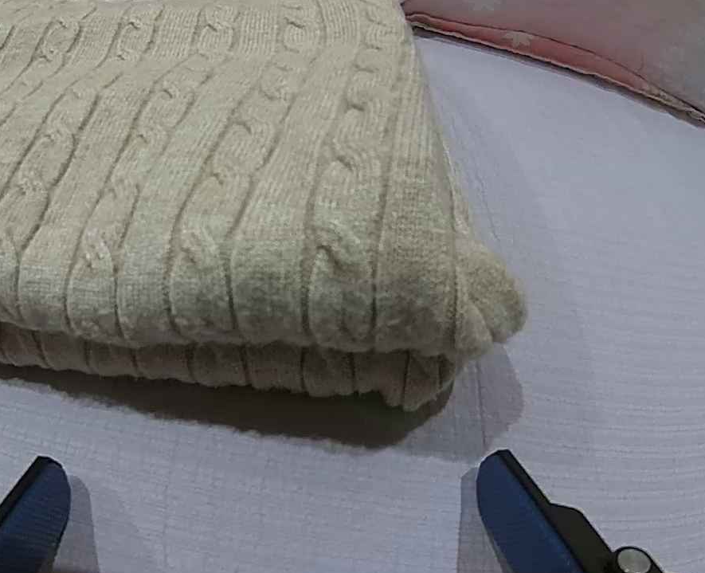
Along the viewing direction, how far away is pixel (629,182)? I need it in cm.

22.6 centimetres or so.

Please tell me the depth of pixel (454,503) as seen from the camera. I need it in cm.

Estimated at 11.7 centimetres.

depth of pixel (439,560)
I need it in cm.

The depth is 10.6 centimetres.

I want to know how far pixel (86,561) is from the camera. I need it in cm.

I'd say 9.2 centimetres.

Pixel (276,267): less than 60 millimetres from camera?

No

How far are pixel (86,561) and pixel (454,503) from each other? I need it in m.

Approximately 0.095 metres.

